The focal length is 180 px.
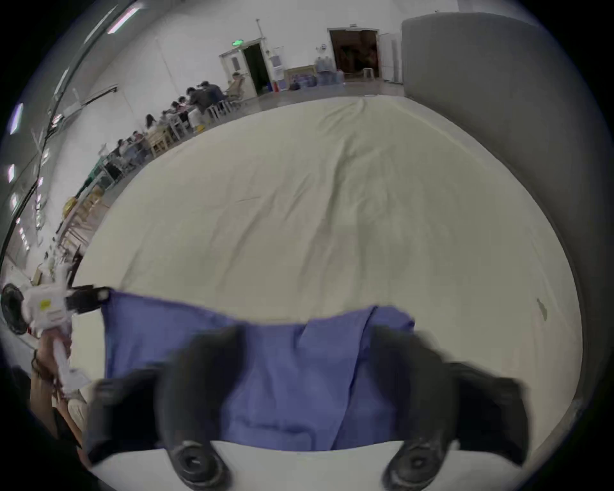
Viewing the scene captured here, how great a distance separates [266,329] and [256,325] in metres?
0.014

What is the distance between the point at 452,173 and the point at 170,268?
59.1 cm

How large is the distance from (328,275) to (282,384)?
0.135 m

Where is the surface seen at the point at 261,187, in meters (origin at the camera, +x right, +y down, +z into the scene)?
(-0.091, -0.117, 0.348)

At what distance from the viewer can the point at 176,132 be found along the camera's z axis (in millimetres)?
3525

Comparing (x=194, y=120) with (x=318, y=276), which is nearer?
(x=318, y=276)

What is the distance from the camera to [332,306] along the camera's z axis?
0.194 m

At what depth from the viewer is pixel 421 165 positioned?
308 mm

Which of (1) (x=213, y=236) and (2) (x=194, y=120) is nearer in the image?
(1) (x=213, y=236)

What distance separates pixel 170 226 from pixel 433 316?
0.517 metres

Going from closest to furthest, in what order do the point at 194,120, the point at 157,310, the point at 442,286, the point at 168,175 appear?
the point at 442,286
the point at 157,310
the point at 168,175
the point at 194,120

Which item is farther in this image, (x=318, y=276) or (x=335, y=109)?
(x=335, y=109)

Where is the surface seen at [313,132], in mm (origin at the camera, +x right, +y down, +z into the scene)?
(20, -336, 473)

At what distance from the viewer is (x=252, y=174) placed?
0.390m

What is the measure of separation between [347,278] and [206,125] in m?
5.111

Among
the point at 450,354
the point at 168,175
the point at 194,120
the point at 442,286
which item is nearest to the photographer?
the point at 450,354

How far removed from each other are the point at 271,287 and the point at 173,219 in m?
0.337

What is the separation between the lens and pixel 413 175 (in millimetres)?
293

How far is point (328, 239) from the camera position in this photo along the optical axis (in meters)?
0.247

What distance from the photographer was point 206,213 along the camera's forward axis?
0.341 metres

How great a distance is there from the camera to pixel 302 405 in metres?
0.136

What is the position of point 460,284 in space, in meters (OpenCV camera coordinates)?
(0.193, 0.048, 0.171)

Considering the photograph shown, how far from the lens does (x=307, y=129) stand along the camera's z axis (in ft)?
1.636
